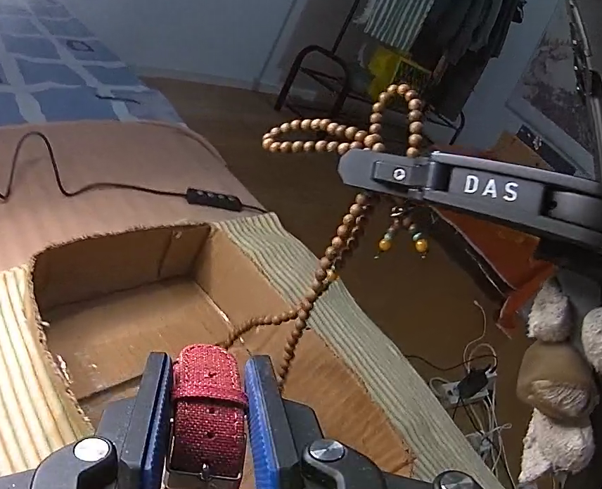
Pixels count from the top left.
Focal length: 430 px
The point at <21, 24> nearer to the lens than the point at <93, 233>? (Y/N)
N

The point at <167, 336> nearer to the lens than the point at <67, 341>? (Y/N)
N

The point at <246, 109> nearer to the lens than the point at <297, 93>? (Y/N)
Y

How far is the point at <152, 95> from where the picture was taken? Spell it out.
seventy-two centimetres

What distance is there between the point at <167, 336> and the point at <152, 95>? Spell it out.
fifty-six centimetres

